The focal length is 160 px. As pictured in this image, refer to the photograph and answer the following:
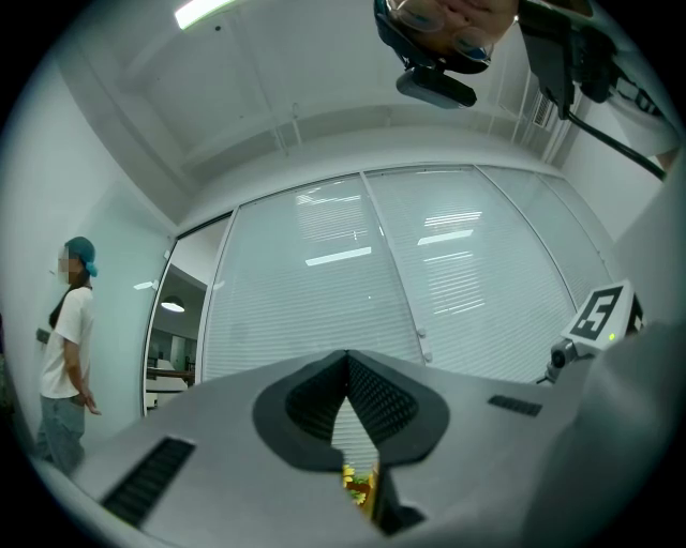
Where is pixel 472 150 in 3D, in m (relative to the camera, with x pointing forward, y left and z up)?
(1.244, -1.418, 1.365)

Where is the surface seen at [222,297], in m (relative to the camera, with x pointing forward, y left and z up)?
(0.762, 0.670, -0.133)

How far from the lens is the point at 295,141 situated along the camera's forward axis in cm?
148.1

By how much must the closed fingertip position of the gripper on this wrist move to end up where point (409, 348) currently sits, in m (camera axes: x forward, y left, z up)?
(0.446, -0.242, -0.234)

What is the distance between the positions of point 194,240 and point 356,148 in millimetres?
1797

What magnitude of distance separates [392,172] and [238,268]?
125.2cm

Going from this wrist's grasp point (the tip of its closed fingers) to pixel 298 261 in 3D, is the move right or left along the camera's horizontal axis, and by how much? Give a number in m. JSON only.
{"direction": "left", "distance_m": 0.239}

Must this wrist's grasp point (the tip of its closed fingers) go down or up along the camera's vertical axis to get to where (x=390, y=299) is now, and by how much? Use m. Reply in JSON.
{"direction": "down", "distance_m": 0.056}

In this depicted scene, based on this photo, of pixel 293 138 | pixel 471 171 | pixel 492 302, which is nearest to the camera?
pixel 492 302

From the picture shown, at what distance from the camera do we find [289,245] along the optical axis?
85.6 centimetres

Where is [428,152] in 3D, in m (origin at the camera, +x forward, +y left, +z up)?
(1.204, -0.787, 1.133)

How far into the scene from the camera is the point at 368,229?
84.1cm

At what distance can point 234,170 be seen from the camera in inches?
58.20

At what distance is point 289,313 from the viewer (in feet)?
2.239

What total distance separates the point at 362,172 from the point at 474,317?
3.740ft

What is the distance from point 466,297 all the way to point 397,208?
61.3 cm

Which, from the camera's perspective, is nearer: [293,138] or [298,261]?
[298,261]

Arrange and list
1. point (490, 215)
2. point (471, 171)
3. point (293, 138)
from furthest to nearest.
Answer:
1. point (293, 138)
2. point (471, 171)
3. point (490, 215)

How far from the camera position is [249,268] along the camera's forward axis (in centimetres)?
82.4

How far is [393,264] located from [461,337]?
1.395ft

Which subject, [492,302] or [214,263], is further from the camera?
[214,263]

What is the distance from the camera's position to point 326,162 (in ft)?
4.028

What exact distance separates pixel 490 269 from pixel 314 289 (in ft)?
2.872

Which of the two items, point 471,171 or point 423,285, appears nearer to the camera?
point 423,285

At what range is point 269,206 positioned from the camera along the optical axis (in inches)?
41.40

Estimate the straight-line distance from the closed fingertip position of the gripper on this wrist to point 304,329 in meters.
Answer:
0.589

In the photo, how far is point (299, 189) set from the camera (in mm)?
1091
